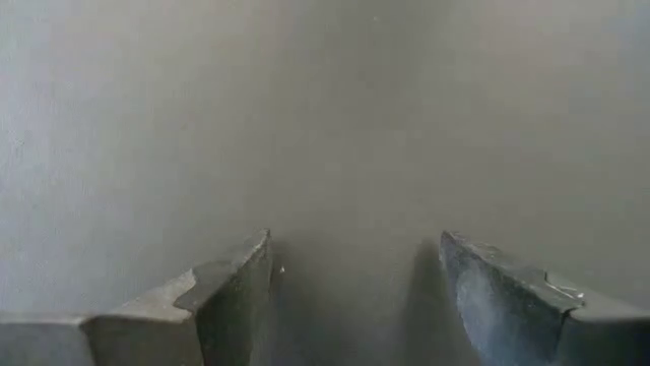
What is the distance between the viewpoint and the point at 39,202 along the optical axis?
109mm

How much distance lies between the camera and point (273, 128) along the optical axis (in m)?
0.126

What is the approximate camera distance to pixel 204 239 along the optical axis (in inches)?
4.34

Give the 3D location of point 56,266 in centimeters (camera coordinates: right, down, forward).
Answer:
(-8.6, 2.5, 10.3)

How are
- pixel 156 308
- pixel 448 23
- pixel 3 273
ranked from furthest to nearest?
1. pixel 448 23
2. pixel 3 273
3. pixel 156 308

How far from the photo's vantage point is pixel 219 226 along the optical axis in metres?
0.112

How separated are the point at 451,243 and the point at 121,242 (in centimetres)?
10.5

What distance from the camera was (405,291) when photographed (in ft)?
0.362

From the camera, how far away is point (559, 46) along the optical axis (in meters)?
0.158

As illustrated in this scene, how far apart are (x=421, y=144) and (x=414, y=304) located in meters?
0.060

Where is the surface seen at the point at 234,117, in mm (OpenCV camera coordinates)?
(-36, -27, 127)

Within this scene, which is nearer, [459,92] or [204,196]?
[204,196]

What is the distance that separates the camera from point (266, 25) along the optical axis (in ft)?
0.470

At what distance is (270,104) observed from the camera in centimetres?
13.0

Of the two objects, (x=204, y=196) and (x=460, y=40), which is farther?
(x=460, y=40)

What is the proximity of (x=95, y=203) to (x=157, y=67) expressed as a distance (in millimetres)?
58

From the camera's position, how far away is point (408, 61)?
14.5cm

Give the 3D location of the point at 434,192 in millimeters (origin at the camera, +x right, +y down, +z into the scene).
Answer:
(40, 2, 124)

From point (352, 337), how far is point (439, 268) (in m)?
0.038

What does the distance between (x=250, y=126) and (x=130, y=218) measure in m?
0.052

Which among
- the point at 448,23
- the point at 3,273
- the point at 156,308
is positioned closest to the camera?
the point at 156,308

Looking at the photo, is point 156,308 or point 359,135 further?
point 359,135
